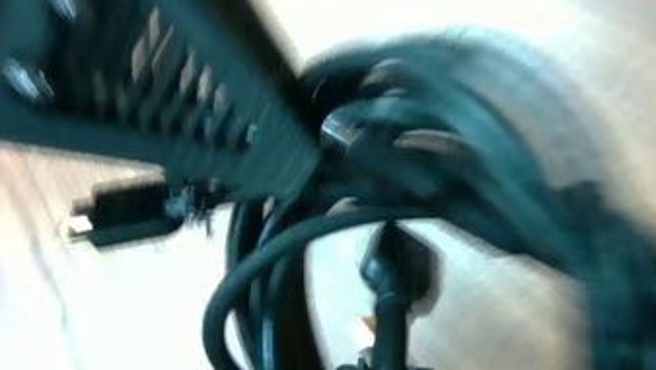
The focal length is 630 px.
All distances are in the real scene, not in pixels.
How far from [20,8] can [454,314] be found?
0.273 m

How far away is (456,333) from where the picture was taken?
342 mm

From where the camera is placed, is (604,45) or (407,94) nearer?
(407,94)

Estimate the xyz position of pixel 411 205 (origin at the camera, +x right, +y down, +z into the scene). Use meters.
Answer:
(0.019, 0.004, 0.139)

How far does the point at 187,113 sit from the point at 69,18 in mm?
31

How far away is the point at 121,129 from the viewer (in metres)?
0.145

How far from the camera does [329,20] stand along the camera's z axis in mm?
465

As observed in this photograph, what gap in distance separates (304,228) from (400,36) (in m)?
0.307

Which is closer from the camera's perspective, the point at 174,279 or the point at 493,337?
the point at 493,337

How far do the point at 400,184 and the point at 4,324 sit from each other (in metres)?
0.472

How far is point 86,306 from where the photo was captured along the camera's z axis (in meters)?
0.481

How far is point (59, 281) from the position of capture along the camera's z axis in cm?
50.3

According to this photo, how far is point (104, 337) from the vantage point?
0.462m

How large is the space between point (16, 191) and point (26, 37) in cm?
47.7

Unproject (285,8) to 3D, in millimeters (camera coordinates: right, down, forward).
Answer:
(-32, -137, 491)

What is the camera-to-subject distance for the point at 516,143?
0.122m

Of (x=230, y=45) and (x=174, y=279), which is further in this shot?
(x=174, y=279)

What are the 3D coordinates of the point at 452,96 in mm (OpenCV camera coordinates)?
(26, -18, 126)

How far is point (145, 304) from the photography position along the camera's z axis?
1.490ft

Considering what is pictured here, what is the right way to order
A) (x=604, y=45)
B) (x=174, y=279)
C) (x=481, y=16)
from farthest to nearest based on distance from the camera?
(x=174, y=279)
(x=481, y=16)
(x=604, y=45)

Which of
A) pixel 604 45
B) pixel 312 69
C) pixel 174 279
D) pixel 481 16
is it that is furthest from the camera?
pixel 174 279

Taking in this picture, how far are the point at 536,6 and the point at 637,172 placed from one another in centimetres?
12.9

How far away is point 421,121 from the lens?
13.3 cm
